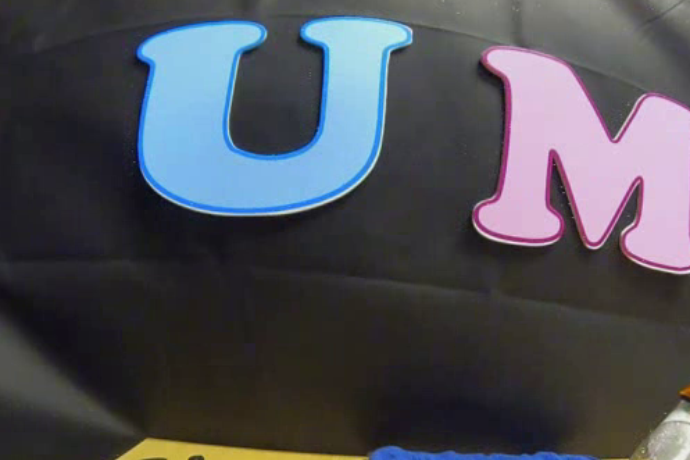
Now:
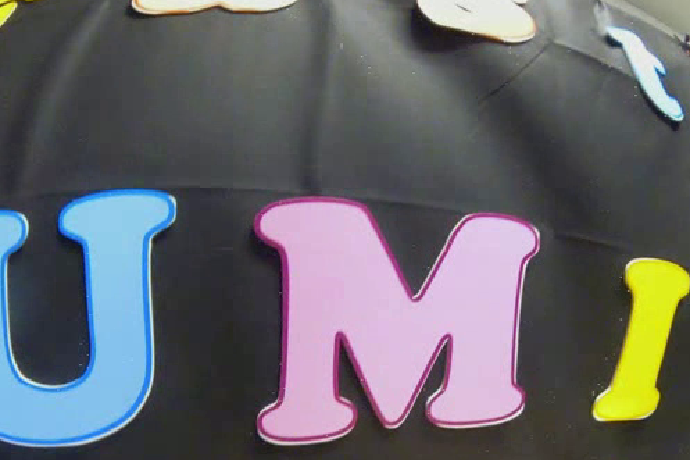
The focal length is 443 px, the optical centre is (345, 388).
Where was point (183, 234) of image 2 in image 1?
[413, 58]
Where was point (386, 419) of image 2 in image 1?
[588, 238]
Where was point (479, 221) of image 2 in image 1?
[657, 99]
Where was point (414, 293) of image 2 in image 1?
[612, 136]
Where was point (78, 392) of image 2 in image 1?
[296, 160]
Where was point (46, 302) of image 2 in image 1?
[271, 92]
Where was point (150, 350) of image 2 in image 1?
[380, 132]
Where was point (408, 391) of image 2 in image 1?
[607, 217]
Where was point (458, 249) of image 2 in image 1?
[644, 114]
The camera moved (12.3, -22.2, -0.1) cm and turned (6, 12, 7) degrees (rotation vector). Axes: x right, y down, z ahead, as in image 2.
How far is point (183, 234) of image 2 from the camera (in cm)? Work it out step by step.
Match in image 1: (413, 58)
Lens distortion: too large to triangulate
Estimated depth ≈ 44.1 cm
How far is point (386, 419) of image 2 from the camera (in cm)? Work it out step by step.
Match in image 1: (588, 238)
Lens distortion: too large to triangulate
Estimated depth ≈ 54.5 cm
